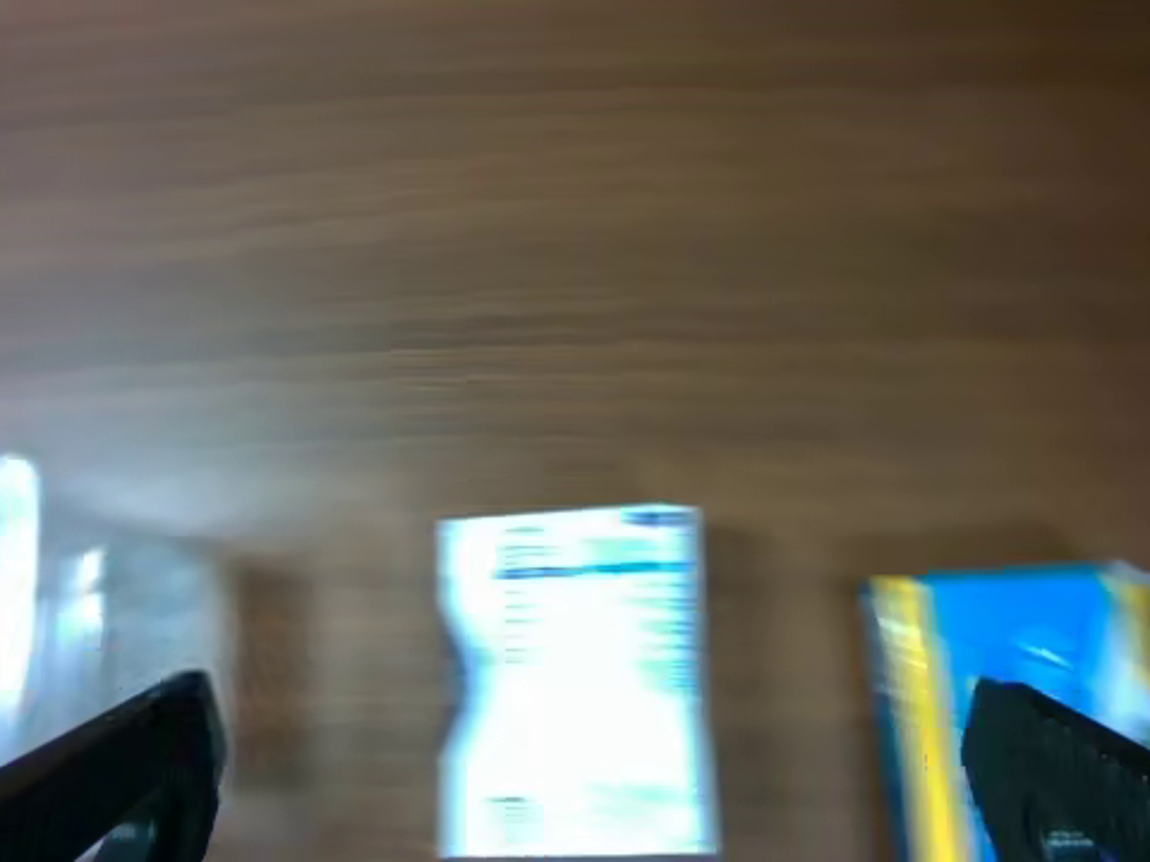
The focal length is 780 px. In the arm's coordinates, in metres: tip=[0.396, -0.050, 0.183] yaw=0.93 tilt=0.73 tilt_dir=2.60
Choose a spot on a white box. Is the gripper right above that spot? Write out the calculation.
White box: at (576, 683)
Where the gripper would land: (660, 685)
Error right in the image ≈ -0.027 m
Error up in the image ≈ 0.001 m
Image right, in the arm's axes = (cos(yaw), sin(yaw)) = (cos(0.93), sin(0.93)) = (0.598, 0.802)
Image up, in the arm's axes = (-sin(yaw), cos(yaw)) = (-0.802, 0.598)
Move = error right × image right + error up × image up = -0.027 × (0.598, 0.802) + 0.001 × (-0.802, 0.598) = (-0.017, -0.021) m
Target = tip + move = (0.396, -0.050) + (-0.017, -0.021) = (0.379, -0.071) m
Distance to move = √((-0.017)² + (-0.021)²) = 0.027 m
Lined up (within 0.02 m)? 0.027 ≥ 0.02, so no
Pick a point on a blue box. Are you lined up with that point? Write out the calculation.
Blue box: at (1024, 628)
Where the gripper would land: (660, 685)
Error right in the image ≈ 0.118 m
Error up in the image ≈ 0.018 m
Image right, in the arm's axes = (cos(yaw), sin(yaw)) = (cos(0.93), sin(0.93)) = (0.598, 0.802)
Image up, in the arm's axes = (-sin(yaw), cos(yaw)) = (-0.802, 0.598)
Move = error right × image right + error up × image up = 0.118 × (0.598, 0.802) + 0.018 × (-0.802, 0.598) = (0.056, 0.105) m
Target = tip + move = (0.396, -0.050) + (0.056, 0.105) = (0.452, 0.055) m
Distance to move = √(0.056² + 0.105²) = 0.119 m
Lined up (within 0.02 m)? 0.119 ≥ 0.02, so no
